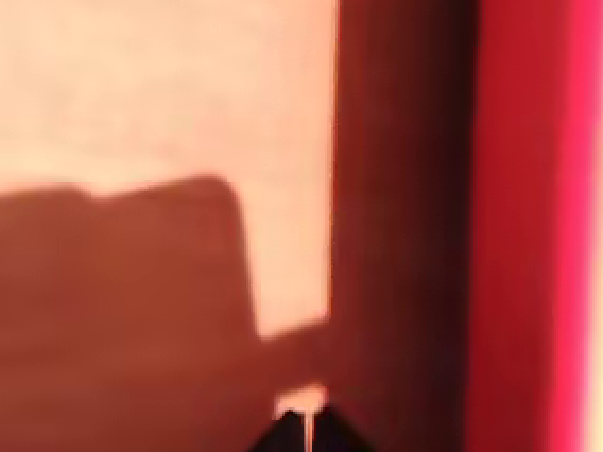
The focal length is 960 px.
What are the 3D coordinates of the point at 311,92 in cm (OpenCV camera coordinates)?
(0.2, -2.2, 16.0)

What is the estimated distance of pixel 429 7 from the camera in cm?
17.2

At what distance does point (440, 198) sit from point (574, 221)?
47 mm

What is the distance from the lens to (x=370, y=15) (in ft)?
0.544

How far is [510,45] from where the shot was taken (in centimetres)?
14.4

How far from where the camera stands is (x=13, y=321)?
0.135 m

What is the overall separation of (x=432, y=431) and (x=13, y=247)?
85 millimetres

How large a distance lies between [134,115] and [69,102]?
1.0 centimetres

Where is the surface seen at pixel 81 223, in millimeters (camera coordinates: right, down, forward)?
(-32, 0, 140)

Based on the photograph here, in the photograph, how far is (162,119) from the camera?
0.481ft

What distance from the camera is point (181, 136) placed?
149 millimetres

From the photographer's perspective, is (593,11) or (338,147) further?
(338,147)

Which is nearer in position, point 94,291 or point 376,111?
point 94,291

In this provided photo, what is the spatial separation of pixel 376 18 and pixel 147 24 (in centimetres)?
4.3

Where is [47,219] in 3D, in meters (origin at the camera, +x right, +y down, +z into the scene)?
(-0.036, -0.001, 0.138)

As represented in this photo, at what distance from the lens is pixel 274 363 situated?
0.159 metres

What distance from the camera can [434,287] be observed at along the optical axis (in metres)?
0.176

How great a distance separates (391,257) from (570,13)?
0.184 feet

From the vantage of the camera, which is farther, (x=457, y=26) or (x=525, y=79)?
(x=457, y=26)

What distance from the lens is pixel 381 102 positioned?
0.550 feet

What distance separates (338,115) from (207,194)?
28 mm
